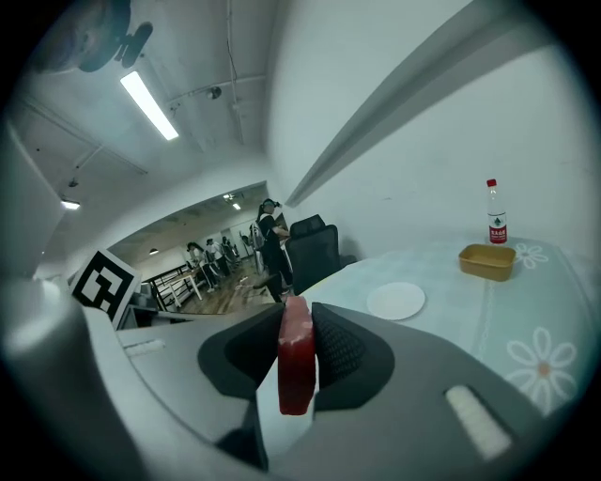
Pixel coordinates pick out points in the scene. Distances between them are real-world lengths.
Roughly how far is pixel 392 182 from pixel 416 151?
227 millimetres

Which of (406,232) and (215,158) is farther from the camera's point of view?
(215,158)

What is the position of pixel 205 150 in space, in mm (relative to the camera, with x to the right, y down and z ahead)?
(-2069, -1865, 2453)

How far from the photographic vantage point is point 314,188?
170.2 cm

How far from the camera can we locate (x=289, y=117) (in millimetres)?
1217

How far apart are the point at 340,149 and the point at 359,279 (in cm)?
97.4

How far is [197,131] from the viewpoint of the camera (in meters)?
1.844

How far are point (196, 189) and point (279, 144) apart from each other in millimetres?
2031

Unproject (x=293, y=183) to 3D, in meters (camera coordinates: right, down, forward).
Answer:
(-0.100, -0.725, 1.861)

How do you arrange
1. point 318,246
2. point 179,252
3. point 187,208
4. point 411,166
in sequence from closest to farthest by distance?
point 411,166
point 318,246
point 187,208
point 179,252

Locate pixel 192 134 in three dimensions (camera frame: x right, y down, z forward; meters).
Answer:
(-1.963, -1.861, 1.877)

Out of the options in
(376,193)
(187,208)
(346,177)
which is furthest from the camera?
(187,208)

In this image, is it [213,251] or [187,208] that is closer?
[187,208]

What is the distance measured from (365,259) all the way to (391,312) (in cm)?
38.2

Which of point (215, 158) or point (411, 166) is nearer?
point (411, 166)

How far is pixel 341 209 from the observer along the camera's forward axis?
4.377 ft

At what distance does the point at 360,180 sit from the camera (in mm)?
964

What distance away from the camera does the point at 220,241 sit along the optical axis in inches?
172.60

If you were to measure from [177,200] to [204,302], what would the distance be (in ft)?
8.062

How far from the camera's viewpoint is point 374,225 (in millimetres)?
1003

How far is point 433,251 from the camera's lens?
44.4cm

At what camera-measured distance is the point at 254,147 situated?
8.935 ft

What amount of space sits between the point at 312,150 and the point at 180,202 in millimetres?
2945
